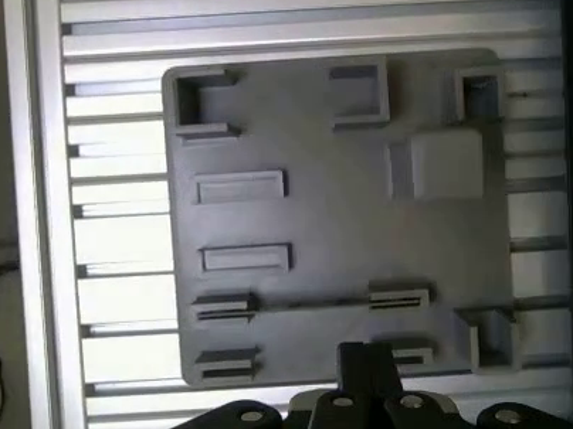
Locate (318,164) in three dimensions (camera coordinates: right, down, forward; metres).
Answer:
(0.021, -0.032, 0.355)

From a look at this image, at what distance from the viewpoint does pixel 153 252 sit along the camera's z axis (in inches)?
14.74

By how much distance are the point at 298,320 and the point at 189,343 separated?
0.072 meters

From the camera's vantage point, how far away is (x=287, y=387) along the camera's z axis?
373mm

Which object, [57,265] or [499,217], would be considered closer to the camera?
[499,217]

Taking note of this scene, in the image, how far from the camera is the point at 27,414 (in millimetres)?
1315

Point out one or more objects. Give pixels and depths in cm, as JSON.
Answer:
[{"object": "grey plastic tray", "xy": [338, 232], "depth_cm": 35.7}]

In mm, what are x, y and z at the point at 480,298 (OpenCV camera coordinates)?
(125, 54, 356)

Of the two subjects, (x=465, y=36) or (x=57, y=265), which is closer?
(x=465, y=36)

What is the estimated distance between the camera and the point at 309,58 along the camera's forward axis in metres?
0.353

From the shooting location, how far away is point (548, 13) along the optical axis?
34.9cm

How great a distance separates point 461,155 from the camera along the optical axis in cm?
21.5

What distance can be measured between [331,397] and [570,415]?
325 mm

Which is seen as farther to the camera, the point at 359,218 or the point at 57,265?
the point at 57,265

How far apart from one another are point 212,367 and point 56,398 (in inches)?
4.84

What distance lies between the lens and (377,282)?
14.08 inches

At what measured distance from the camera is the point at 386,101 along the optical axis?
314mm

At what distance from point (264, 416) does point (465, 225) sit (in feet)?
0.914
